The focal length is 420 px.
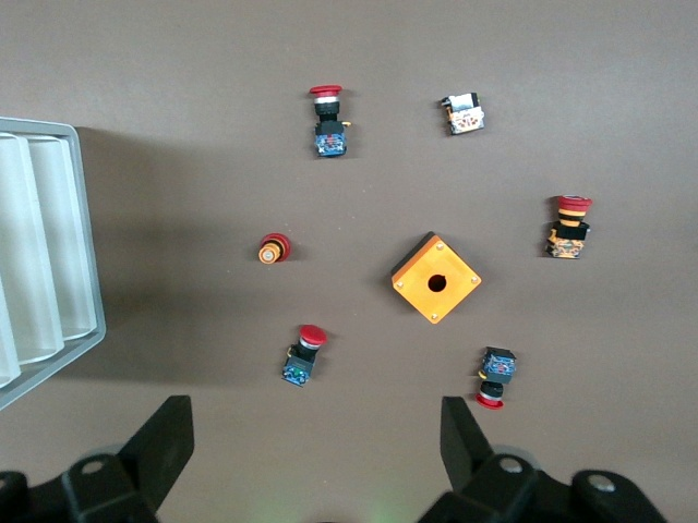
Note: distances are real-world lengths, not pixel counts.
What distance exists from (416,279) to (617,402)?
1.200 ft

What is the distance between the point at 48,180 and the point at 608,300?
0.711m

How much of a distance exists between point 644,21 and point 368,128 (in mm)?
328

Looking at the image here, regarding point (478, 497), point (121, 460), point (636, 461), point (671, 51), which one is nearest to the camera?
point (478, 497)

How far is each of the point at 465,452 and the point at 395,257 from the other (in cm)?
43.5

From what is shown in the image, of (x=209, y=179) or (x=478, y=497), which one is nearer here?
(x=478, y=497)

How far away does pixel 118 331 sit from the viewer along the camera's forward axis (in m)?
0.588

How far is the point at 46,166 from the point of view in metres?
0.485

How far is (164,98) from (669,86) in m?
0.594

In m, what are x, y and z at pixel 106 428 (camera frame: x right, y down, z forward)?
(-0.370, 0.245, 0.631)

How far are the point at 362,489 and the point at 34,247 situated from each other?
0.549m

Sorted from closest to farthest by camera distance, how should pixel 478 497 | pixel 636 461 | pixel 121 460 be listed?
pixel 478 497 → pixel 121 460 → pixel 636 461

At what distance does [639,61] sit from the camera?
0.480 m

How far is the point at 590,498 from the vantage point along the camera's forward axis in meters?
0.093

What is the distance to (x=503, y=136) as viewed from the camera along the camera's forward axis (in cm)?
50.5

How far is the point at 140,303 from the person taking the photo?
22.68 inches

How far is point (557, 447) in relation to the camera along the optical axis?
61.6 cm

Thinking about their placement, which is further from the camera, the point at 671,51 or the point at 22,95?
the point at 22,95

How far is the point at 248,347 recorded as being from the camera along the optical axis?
0.588 meters

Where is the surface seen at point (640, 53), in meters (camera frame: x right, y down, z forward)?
(0.329, -0.242, 0.478)

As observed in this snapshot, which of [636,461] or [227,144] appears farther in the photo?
[636,461]

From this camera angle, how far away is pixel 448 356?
1.912 feet

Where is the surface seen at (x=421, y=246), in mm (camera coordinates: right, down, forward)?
(85, -24, 521)
